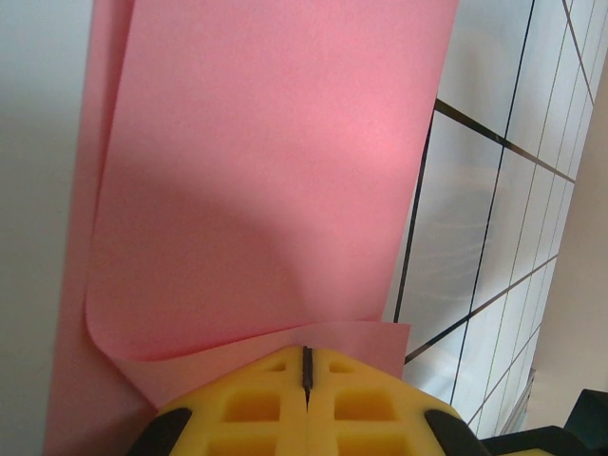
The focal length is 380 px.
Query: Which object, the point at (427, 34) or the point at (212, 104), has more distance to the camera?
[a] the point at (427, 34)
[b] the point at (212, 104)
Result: a
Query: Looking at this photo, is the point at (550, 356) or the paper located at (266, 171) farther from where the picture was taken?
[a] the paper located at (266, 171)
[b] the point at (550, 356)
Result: b
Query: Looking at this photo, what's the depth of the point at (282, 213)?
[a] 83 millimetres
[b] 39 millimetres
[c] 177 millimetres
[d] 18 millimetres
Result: a
